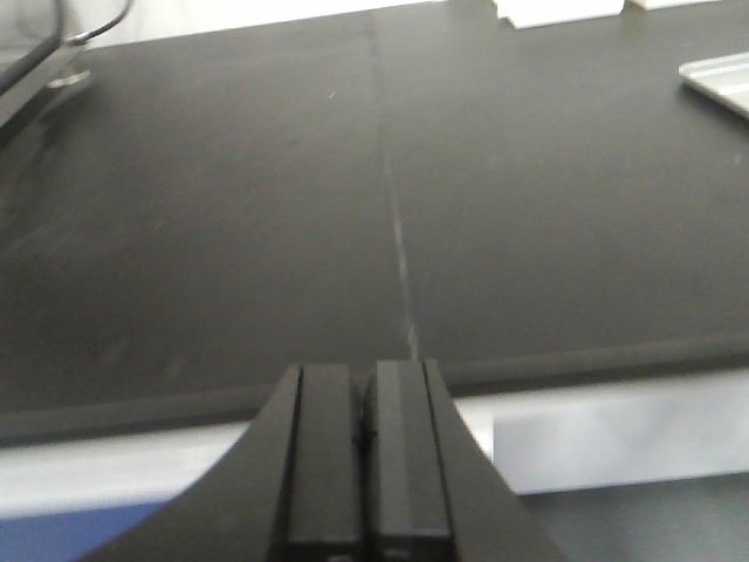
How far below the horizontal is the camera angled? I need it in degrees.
38
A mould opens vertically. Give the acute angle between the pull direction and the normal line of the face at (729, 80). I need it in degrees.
3
